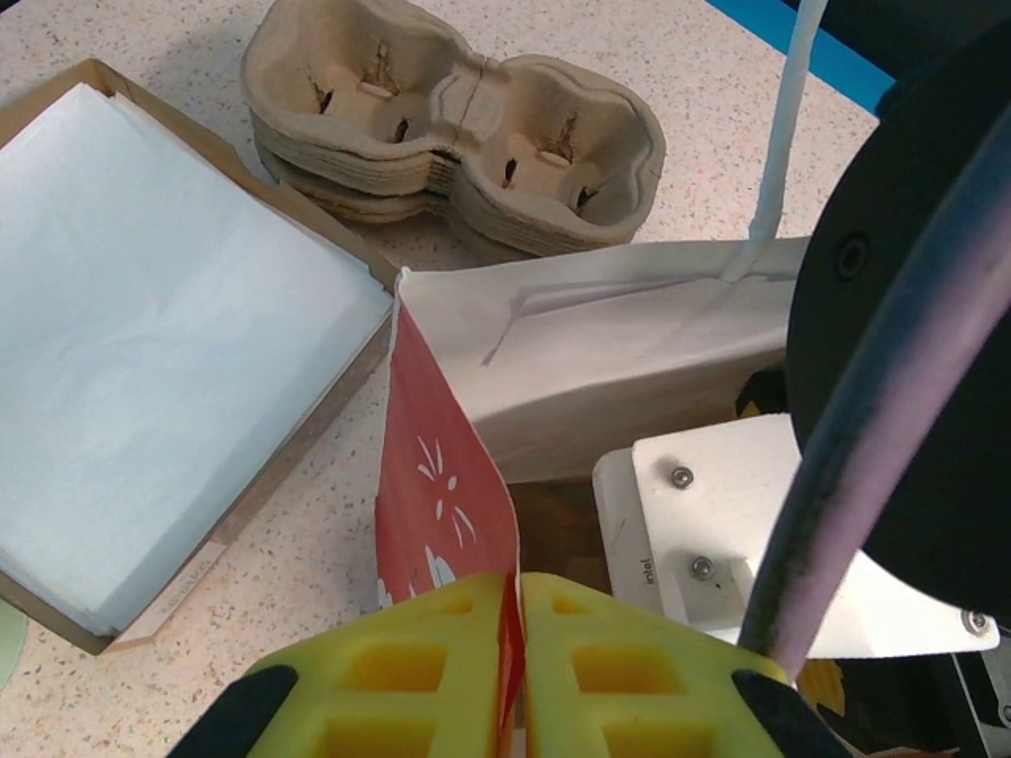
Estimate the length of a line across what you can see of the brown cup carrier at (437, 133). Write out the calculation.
Physical span ≈ 21.1 cm
Edges: (243, 60), (648, 213)
Apparent span = √((648 − 243)² + (213 − 60)²) = 433 px
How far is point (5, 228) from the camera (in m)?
0.303
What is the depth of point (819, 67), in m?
0.515
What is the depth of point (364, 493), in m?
0.332
